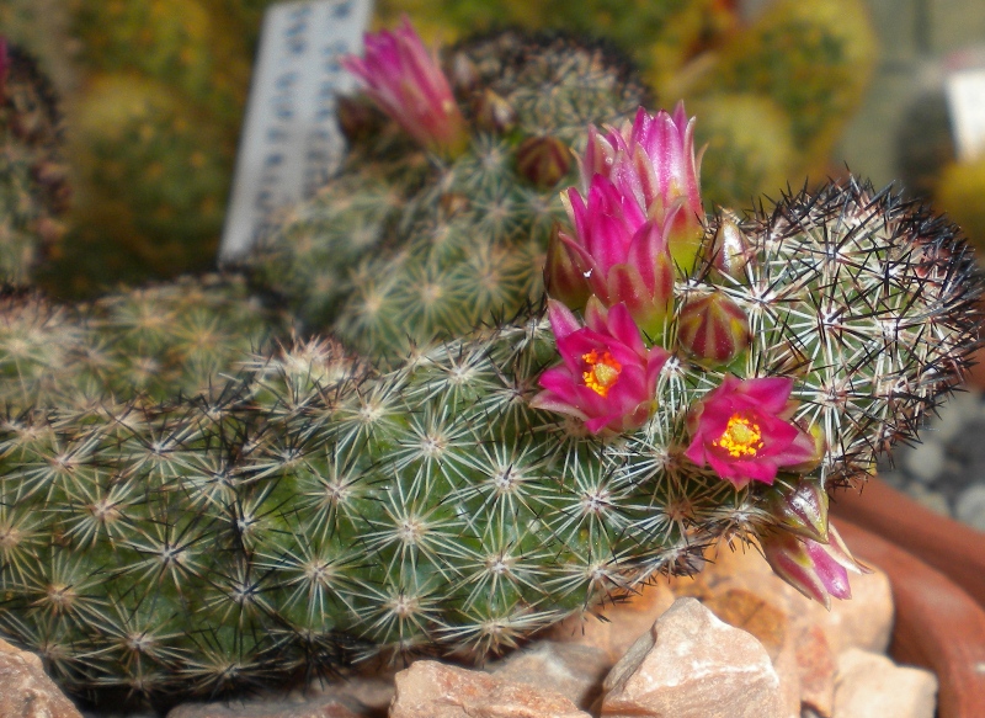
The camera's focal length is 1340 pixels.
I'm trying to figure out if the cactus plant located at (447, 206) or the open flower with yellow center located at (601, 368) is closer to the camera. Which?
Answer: the open flower with yellow center
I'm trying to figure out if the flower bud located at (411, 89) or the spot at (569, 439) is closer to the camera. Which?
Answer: the spot at (569, 439)
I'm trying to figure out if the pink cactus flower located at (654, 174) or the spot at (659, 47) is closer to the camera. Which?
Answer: the pink cactus flower located at (654, 174)
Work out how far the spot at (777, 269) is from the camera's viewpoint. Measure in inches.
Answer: 6.8 inches
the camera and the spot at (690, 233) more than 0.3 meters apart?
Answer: no
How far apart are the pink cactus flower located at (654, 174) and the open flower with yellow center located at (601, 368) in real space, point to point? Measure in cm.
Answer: 2.8 centimeters
